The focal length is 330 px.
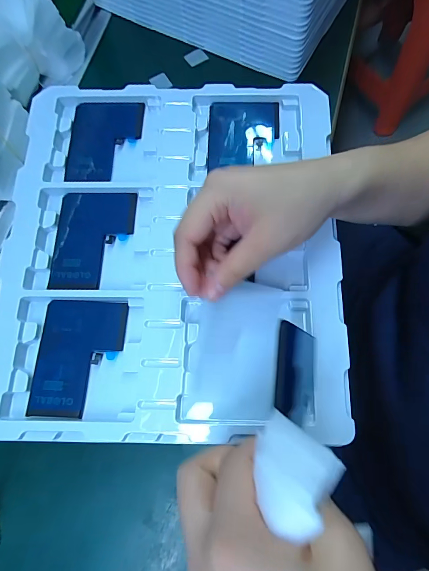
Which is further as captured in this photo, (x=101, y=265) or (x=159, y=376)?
(x=101, y=265)

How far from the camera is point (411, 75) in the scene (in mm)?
1062

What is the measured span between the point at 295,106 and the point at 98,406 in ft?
1.04

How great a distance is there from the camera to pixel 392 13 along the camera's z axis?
1.20 metres

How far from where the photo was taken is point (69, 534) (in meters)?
0.26

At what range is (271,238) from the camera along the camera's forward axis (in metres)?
0.22

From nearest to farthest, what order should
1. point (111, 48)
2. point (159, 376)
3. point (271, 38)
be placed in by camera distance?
point (159, 376) < point (271, 38) < point (111, 48)

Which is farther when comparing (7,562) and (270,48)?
(270,48)

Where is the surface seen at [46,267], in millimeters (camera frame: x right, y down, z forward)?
(-142, -13, 291)

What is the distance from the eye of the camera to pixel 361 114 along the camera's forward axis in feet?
3.86

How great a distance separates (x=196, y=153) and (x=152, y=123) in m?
0.06

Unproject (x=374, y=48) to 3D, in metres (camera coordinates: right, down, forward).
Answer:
(0.611, -0.890, 1.288)

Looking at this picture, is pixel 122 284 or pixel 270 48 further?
pixel 270 48

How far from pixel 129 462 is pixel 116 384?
7.8 centimetres

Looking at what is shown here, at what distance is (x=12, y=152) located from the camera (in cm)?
35.4

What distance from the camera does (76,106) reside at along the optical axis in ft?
1.12

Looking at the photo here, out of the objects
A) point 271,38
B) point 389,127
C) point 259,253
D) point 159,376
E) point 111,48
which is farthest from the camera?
point 389,127

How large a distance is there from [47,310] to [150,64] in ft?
1.24

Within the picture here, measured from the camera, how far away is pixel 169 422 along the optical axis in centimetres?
23.6

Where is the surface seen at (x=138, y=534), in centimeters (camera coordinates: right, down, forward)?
(-6.1, 20.1, 25.8)

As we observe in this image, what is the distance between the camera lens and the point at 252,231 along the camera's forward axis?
21.7 centimetres

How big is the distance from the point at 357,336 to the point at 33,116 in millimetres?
402

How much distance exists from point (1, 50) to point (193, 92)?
20.0 cm
